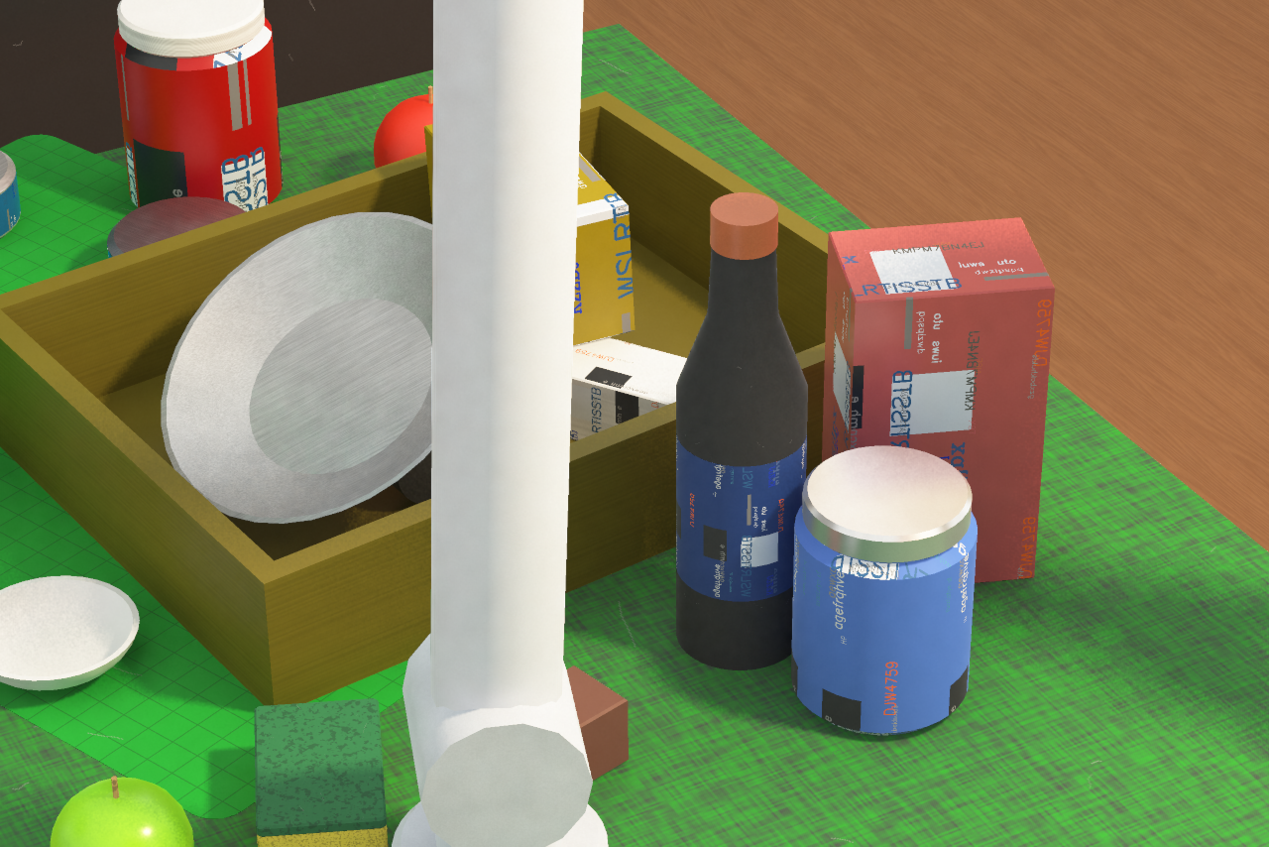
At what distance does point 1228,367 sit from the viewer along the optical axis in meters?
2.925

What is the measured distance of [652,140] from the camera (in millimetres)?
1845

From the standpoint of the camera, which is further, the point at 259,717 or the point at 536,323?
the point at 259,717

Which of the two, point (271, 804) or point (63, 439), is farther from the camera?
point (63, 439)

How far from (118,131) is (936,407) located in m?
0.804

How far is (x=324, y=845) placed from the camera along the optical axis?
1.432 meters

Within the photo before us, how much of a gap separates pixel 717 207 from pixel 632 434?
17.0 centimetres

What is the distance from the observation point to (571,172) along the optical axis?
48.18 inches

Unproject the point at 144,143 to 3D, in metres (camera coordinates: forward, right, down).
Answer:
(1.892, -0.278, -0.159)

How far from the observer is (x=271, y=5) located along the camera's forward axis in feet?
7.182

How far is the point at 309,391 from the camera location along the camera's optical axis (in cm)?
168.0

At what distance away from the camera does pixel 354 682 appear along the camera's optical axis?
1.557 metres

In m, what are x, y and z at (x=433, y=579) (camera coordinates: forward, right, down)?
(1.329, -0.080, 0.062)

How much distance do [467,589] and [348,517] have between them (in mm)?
364

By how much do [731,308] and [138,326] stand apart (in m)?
0.415

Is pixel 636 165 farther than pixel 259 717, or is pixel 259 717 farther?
pixel 636 165

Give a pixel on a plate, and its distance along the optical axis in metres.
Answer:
[307,372], 1.687 metres

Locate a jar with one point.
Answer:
[198,101]

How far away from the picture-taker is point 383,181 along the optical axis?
5.937 ft
